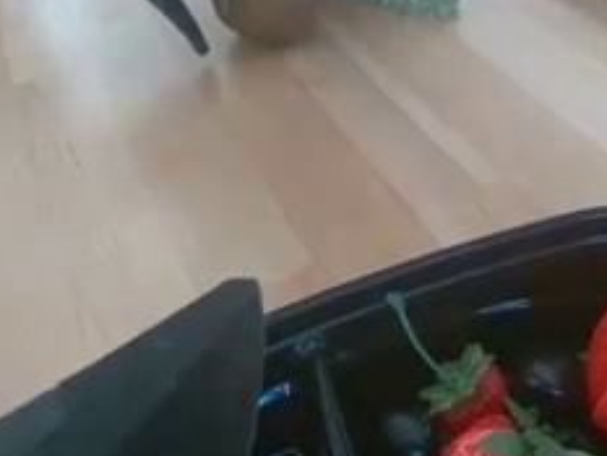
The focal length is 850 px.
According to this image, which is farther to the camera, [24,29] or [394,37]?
[24,29]

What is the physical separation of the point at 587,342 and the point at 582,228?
0.126ft

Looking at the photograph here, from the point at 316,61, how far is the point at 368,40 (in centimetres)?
3.5

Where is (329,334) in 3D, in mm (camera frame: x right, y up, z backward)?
(9, -32, -255)

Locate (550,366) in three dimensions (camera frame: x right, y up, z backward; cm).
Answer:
(7.8, -4.3, -25.9)

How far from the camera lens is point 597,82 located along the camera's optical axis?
16.18 inches

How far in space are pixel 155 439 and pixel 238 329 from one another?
2.1cm

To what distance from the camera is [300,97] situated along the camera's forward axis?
17.49 inches

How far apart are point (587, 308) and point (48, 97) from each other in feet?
1.098

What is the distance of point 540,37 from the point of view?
454mm

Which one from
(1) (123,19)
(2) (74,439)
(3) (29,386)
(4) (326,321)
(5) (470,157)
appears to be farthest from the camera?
(1) (123,19)

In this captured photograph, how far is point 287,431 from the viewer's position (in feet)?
0.868

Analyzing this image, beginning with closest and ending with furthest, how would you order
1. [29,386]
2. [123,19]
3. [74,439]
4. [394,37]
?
[74,439] → [29,386] → [394,37] → [123,19]

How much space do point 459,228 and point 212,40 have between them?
0.769ft

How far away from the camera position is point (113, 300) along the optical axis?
1.141 feet

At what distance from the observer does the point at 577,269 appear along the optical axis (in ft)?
0.869

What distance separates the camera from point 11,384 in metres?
0.322

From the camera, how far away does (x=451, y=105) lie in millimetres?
417

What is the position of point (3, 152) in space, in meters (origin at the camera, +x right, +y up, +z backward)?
(-0.150, 0.039, -0.449)

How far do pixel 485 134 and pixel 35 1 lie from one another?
1.185ft

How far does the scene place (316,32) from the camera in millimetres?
499

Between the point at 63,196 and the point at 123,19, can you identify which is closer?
the point at 63,196
